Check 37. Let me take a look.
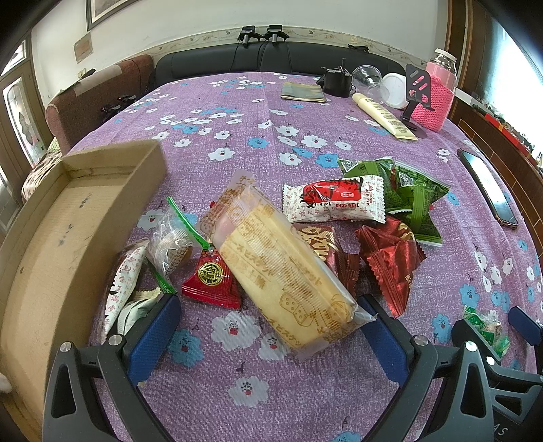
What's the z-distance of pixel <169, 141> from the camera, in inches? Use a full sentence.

The scene depth at pixel <169, 141> is 8.7in.

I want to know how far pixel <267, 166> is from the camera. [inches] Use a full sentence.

The scene depth at pixel <267, 166> is 7.2in.

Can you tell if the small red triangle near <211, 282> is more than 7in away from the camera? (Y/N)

N.

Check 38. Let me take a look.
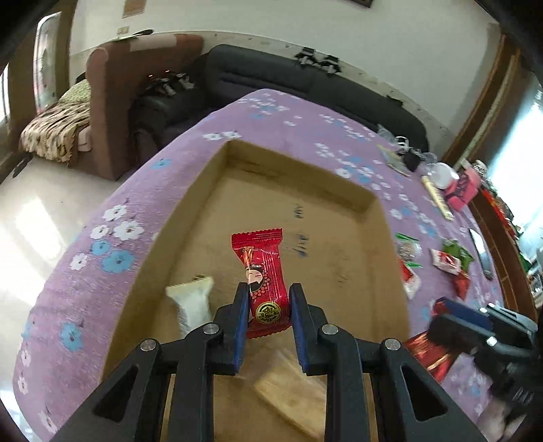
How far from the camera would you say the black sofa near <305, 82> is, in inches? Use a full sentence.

The black sofa near <305, 82> appears at a camera distance of 43.1in.

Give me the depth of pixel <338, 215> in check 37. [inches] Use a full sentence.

Pixel <338, 215> in check 37 appears at a camera distance of 5.2in.

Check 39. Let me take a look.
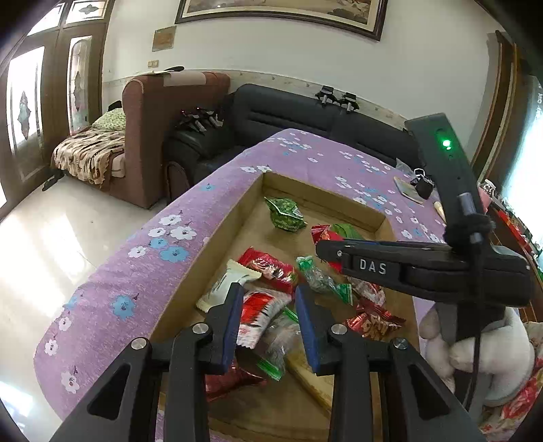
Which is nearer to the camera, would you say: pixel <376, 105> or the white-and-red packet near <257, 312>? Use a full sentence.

For pixel <376, 105> versus the white-and-red packet near <257, 312>, closer to the camera is the white-and-red packet near <257, 312>.

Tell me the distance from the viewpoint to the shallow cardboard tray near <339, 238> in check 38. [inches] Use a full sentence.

The distance from the camera to the shallow cardboard tray near <339, 238> in check 38 is 8.8in.

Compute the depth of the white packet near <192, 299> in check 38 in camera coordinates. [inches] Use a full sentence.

The white packet near <192, 299> in check 38 lies at roughly 4.8in from the camera.

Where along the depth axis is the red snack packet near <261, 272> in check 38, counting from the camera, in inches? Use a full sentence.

The red snack packet near <261, 272> in check 38 sits 4.6in from the camera.

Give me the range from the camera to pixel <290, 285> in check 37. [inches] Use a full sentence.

The picture puts pixel <290, 285> in check 37 at a depth of 3.3in.

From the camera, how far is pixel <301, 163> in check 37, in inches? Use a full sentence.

The camera sees pixel <301, 163> in check 37 at a depth of 7.3in.

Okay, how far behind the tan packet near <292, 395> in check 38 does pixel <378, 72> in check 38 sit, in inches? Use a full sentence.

The depth offset of pixel <378, 72> in check 38 relative to the tan packet near <292, 395> in check 38 is 37.5in.

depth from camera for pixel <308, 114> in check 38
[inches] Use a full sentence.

Seen from the camera, pixel <308, 114> in check 38 lies at a depth of 18.8in.

